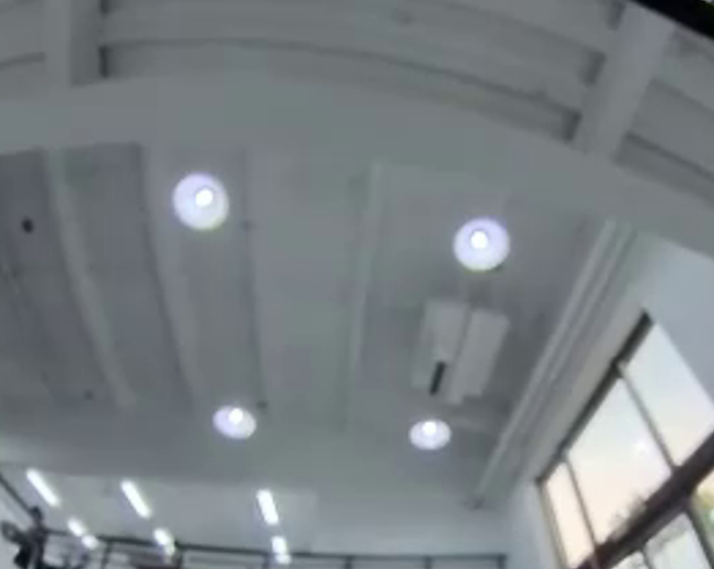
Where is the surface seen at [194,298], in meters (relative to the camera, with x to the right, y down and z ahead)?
(-2.197, 0.111, 5.845)

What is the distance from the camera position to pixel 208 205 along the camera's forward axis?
4180mm

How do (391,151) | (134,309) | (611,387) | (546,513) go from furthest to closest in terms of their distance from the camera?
1. (134,309)
2. (546,513)
3. (611,387)
4. (391,151)

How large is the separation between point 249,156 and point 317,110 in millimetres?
3781

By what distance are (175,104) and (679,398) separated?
411.0 centimetres

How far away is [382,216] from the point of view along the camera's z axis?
497.5 cm

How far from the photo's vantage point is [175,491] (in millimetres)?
5947

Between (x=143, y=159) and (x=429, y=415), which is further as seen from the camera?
(x=429, y=415)

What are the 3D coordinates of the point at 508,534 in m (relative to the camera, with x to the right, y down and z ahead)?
(2.244, 3.873, 5.251)

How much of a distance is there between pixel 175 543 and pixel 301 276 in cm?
428.1

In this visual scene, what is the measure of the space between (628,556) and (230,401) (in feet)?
20.245

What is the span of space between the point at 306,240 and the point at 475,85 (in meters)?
3.964

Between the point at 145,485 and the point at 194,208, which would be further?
the point at 145,485

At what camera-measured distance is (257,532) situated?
228.00 inches

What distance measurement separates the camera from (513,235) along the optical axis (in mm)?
4791

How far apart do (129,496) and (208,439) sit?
1606mm

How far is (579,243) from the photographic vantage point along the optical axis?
4.667 meters

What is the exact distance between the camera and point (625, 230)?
3575mm

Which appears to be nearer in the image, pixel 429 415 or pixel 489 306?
pixel 489 306

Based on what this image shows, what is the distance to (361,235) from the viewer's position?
5138 millimetres

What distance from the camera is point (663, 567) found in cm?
239.4

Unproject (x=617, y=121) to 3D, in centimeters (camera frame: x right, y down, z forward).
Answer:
(83.8, -63.2, 128.2)

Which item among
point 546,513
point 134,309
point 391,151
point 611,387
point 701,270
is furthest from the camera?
point 134,309
